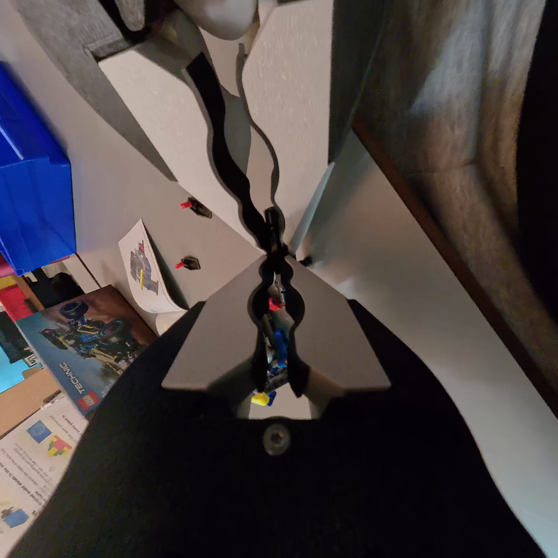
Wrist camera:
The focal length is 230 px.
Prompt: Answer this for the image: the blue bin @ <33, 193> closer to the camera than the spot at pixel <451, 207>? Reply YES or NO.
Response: NO

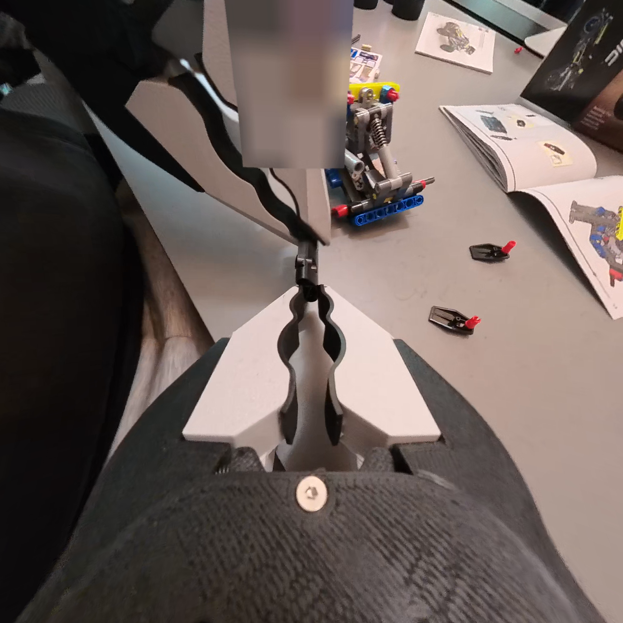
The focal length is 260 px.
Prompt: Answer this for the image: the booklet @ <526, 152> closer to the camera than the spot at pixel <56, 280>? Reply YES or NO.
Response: NO

